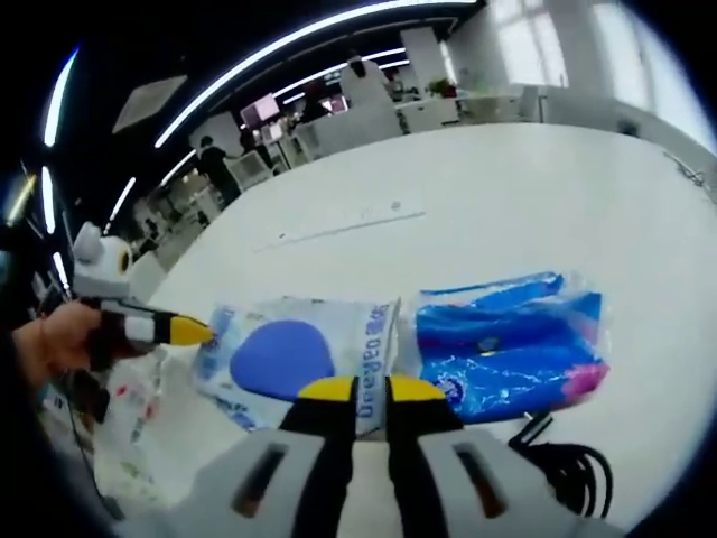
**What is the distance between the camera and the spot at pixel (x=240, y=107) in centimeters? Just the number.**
388.9

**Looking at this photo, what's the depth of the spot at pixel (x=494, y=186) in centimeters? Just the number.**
30.2

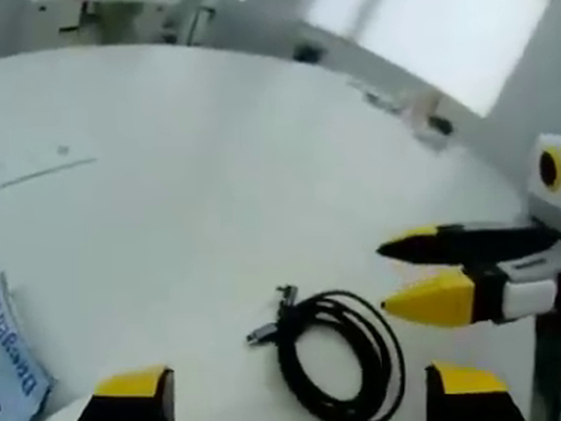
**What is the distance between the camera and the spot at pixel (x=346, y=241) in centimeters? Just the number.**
37.2

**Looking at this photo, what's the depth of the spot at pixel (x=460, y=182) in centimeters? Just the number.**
80.6

